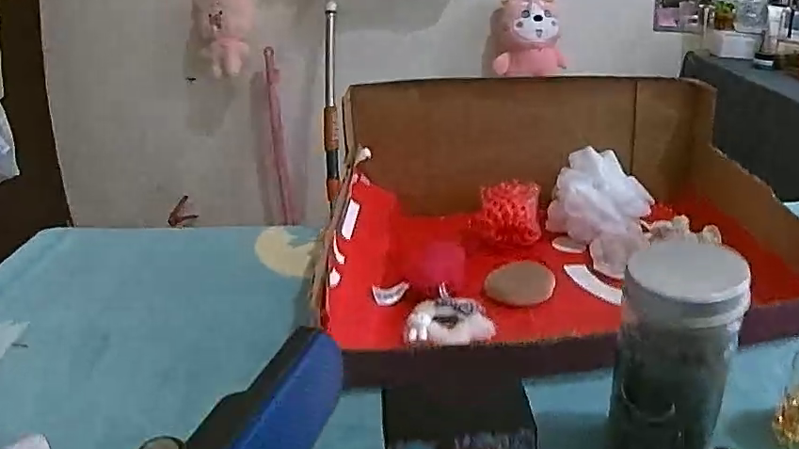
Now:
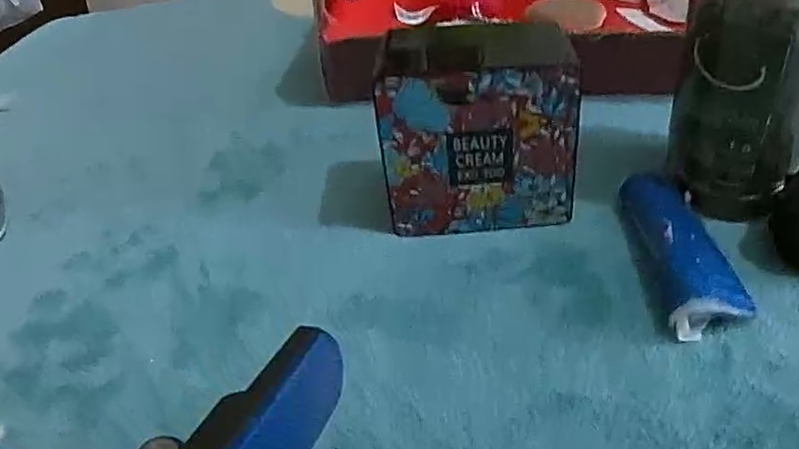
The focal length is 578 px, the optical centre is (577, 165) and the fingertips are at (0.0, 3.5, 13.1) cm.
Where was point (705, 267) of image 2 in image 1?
out of view
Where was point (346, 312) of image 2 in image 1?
out of view
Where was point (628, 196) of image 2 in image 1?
out of view
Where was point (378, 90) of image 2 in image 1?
[390, 446]
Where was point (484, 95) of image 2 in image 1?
[467, 448]
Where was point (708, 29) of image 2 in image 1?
[630, 376]
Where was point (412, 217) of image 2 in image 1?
out of view
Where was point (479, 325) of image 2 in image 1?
out of view
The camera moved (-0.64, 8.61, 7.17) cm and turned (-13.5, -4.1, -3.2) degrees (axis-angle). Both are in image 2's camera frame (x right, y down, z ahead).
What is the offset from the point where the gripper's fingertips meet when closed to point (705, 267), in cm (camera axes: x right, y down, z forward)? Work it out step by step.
Same point in image 1: out of view, so can't triangulate
Depth ~ 17.9 cm
Right of the camera = (x - centre x) * depth / focal length = (705 - 577) * 17.9 / 578 = 4.0 cm
Down from the camera = (y - centre y) * depth / focal length = (267 - 165) * 17.9 / 578 = 3.2 cm
From the fingertips = (right, down, depth) - fingertips = (4.0, 3.2, 17.9) - (0.0, 3.5, 13.1) = (4.0, -0.3, 4.8) cm
Is that point where the fingertips would close? no
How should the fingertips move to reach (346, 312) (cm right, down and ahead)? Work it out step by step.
Same point in image 1: out of view, so can't triangulate
Depth ~ 17.2 cm
Right of the camera ~ -7.4 cm
Down from the camera ~ 4.7 cm
From the fingertips = (right, down, depth) - fingertips = (-7.4, 4.7, 17.2) - (0.0, 3.5, 13.1) = (-7.4, 1.2, 4.1) cm
Is that point where the fingertips would close? no
